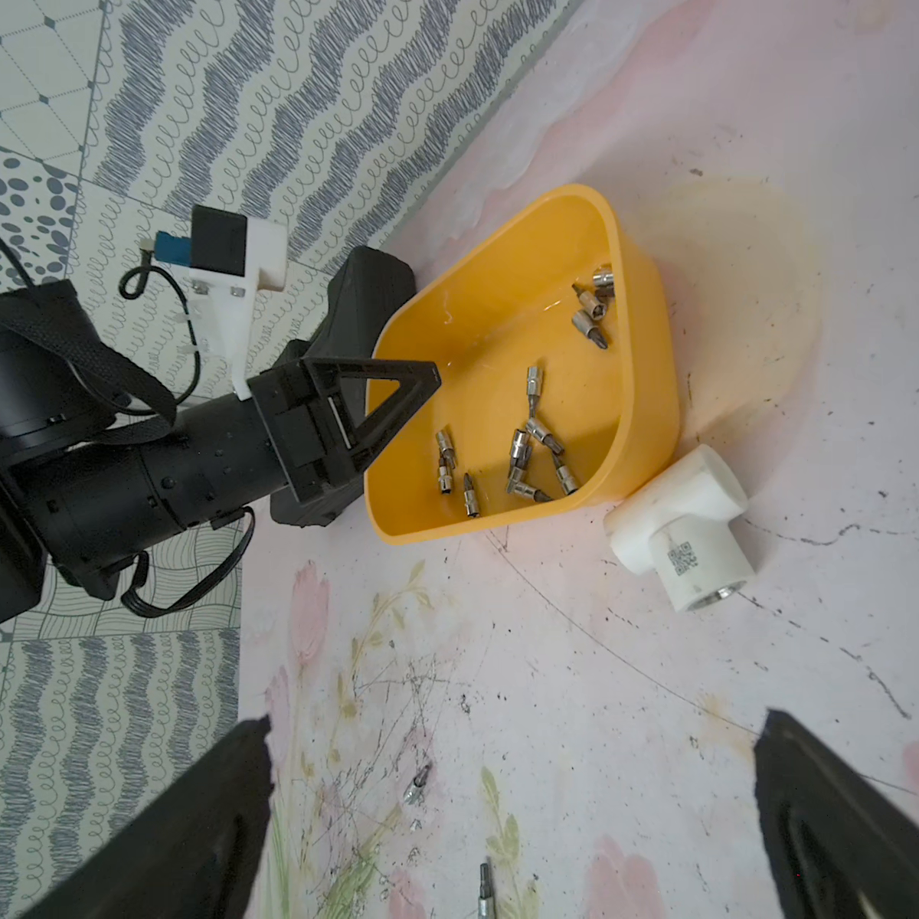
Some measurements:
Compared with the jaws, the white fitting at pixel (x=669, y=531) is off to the right.
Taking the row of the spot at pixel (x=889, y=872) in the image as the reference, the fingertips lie above it.
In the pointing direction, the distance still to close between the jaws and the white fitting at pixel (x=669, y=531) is 13.0 cm.
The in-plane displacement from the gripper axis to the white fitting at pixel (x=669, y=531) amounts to 7.2 cm to the right and 4.6 cm down.
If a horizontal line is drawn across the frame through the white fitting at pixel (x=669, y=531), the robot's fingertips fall below it.
